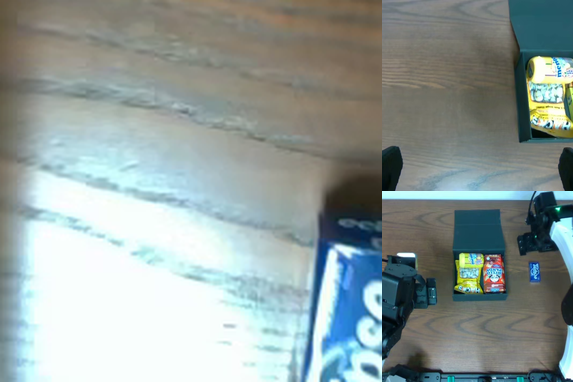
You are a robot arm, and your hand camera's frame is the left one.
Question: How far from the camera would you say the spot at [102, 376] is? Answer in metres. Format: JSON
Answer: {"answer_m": 0.216}

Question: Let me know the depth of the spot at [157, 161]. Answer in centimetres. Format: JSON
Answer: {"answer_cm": 19.1}

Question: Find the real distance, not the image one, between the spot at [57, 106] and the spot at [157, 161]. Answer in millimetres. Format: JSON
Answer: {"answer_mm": 30}

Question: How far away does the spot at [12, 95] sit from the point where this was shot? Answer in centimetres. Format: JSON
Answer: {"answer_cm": 19.1}

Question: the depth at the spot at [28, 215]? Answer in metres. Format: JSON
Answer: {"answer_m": 0.202}

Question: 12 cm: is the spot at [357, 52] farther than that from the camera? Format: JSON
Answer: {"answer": true}

